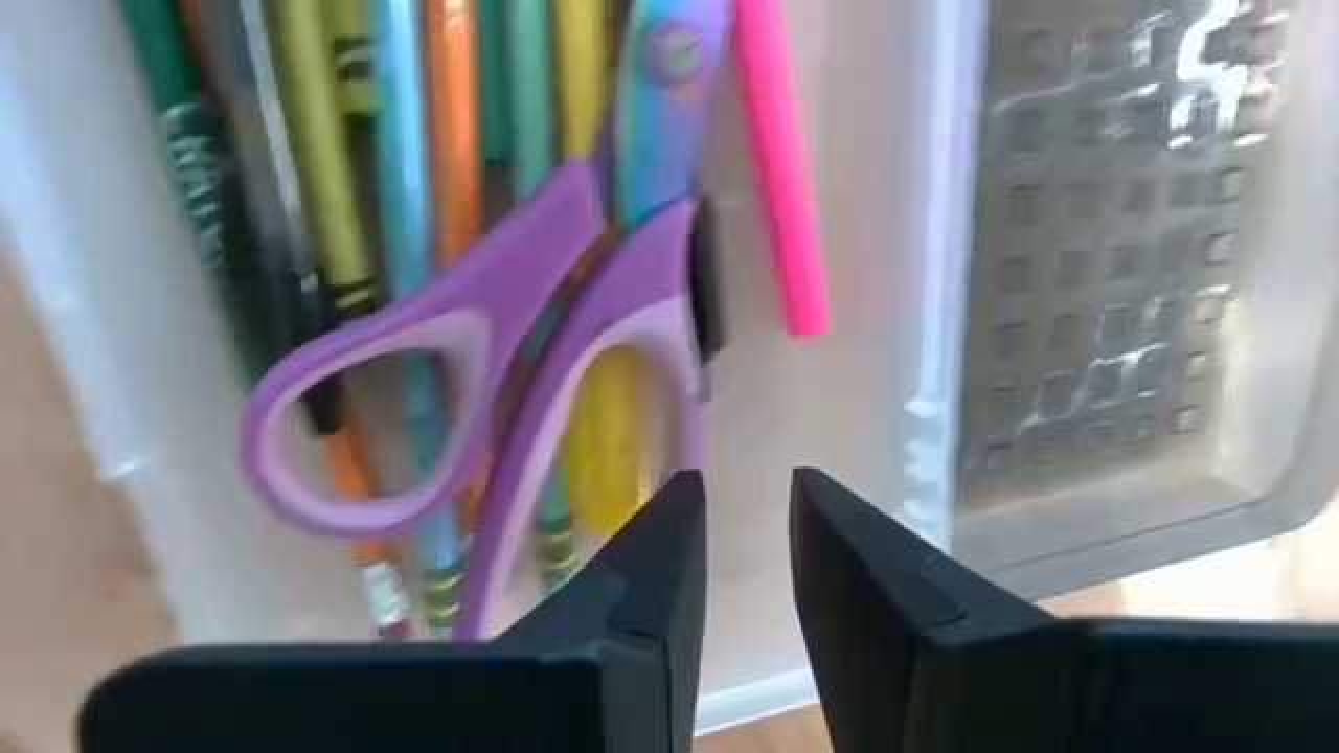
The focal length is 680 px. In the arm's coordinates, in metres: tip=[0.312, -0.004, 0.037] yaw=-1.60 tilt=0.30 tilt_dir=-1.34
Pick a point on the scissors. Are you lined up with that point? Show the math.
Scissors: pixel (492, 358)
Where the gripper would land: (692, 438)
Gap right in the picture ~ -0.037 m
Gap up in the picture ~ 0.022 m
Picture right, in the arm's axes = (cos(yaw), sin(yaw)) = (cos(-1.60), sin(-1.60)) = (-0.029, -1.000)
Picture up, in the arm's axes = (-sin(yaw), cos(yaw)) = (1.000, -0.029)
Move = gap right * picture right + gap up * picture up = -0.037 * (-0.029, -1.000) + 0.022 * (1.000, -0.029) = (0.023, 0.036) m
Goal = tip + move = (0.312, -0.004) + (0.023, 0.036) = (0.335, 0.032) m
Length of the move = sqrt(0.023**2 + 0.036**2) = 0.043 m
Lined up (within 0.02 m)? 0.043 >= 0.02, so no
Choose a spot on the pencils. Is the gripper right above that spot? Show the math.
Pencils: pixel (314, 145)
Where the gripper would land: (692, 438)
Gap right in the picture ~ -0.062 m
Gap up in the picture ~ 0.054 m
Picture right, in the arm's axes = (cos(yaw), sin(yaw)) = (cos(-1.60), sin(-1.60)) = (-0.029, -1.000)
Picture up, in the arm's axes = (-sin(yaw), cos(yaw)) = (1.000, -0.029)
Move = gap right * picture right + gap up * picture up = -0.062 * (-0.029, -1.000) + 0.054 * (1.000, -0.029) = (0.056, 0.060) m
Goal = tip + move = (0.312, -0.004) + (0.056, 0.060) = (0.368, 0.056) m
Length of the move = sqrt(0.056**2 + 0.060**2) = 0.082 m
Lined up (within 0.02 m)? 0.082 >= 0.02, so no
